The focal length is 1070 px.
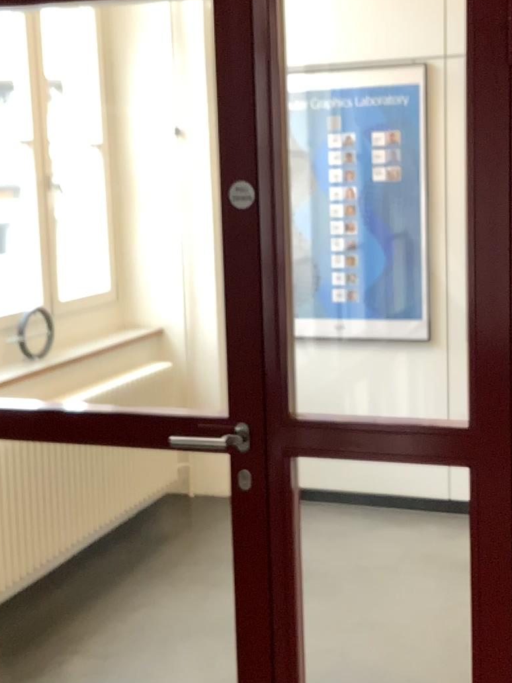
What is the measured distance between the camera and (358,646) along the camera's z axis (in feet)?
12.2

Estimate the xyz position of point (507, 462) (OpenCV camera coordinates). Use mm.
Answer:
(529, 255, 2242)

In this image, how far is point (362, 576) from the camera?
4369 millimetres

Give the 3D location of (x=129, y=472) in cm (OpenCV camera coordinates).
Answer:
(-58, 60, 493)

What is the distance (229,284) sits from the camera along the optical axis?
240 cm

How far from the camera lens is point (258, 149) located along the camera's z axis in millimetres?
2338

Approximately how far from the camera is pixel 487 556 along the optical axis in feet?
7.52

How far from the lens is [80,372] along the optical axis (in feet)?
16.3

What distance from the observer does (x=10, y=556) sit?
13.2 feet

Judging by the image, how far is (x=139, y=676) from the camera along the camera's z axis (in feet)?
11.7

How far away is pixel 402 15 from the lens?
475cm

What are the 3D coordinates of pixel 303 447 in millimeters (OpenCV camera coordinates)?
(109, 242, 2446)
